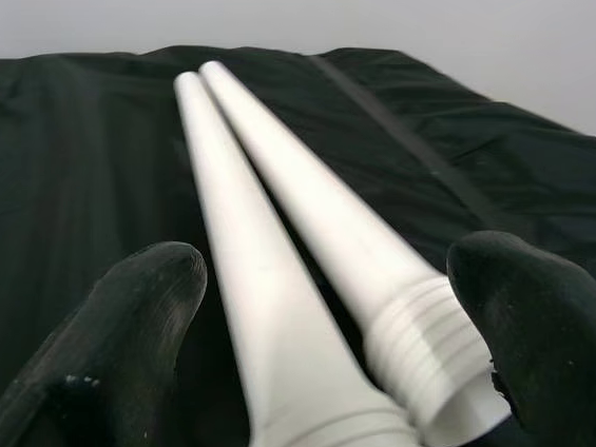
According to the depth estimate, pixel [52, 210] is 20.1 cm from the camera.
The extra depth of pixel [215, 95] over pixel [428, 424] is 19.1 cm.
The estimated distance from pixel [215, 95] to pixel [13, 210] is 14.9 cm.
